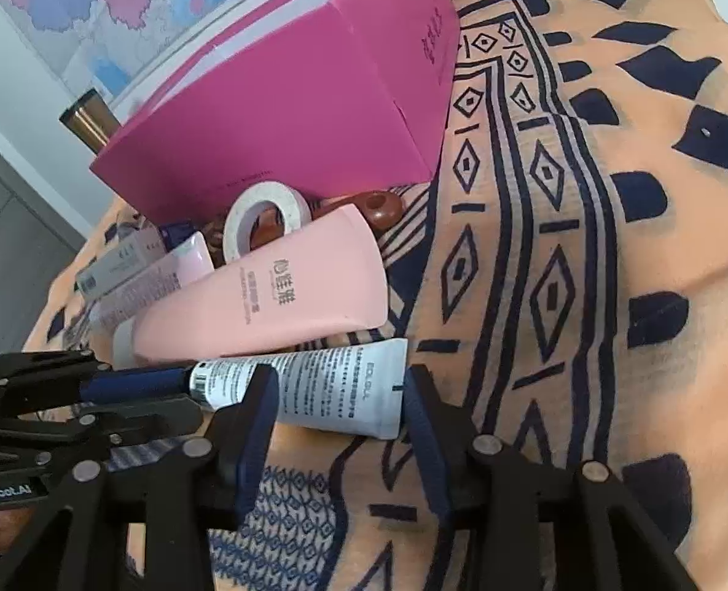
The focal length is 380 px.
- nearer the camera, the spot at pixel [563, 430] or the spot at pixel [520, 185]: The spot at pixel [563, 430]
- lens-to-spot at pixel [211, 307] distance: 0.174m
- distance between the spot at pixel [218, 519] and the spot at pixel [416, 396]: 0.062m
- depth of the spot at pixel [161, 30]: 0.413m
